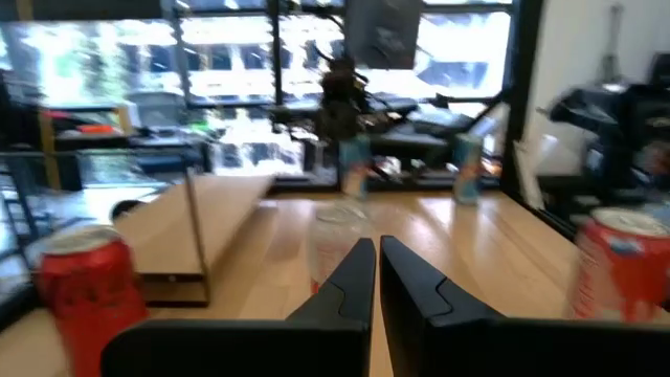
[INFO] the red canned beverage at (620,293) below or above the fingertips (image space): Below
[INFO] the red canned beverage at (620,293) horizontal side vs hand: Right
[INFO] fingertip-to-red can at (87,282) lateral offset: Left by 20.5 centimeters
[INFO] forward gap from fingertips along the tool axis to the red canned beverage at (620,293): 13.9 centimeters
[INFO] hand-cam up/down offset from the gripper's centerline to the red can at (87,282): Down by 9.9 centimeters
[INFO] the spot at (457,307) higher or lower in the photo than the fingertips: Lower
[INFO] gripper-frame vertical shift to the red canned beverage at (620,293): Down by 12.1 centimeters
